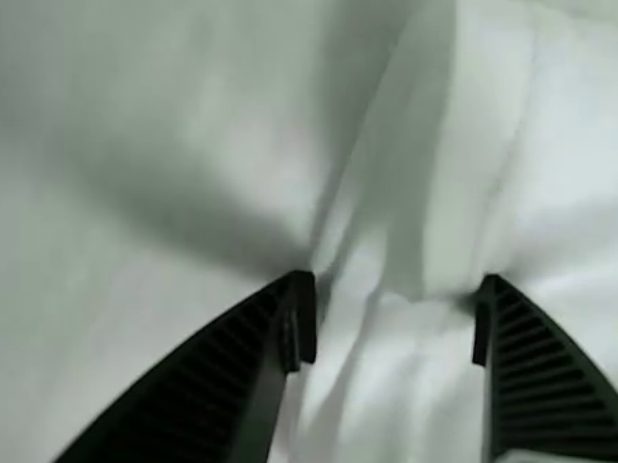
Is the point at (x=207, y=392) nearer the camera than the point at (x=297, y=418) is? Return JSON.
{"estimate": true}

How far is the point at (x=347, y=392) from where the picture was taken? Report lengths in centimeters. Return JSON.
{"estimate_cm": 14.6}

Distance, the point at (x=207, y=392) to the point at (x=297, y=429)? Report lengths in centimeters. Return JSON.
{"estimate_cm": 5.8}

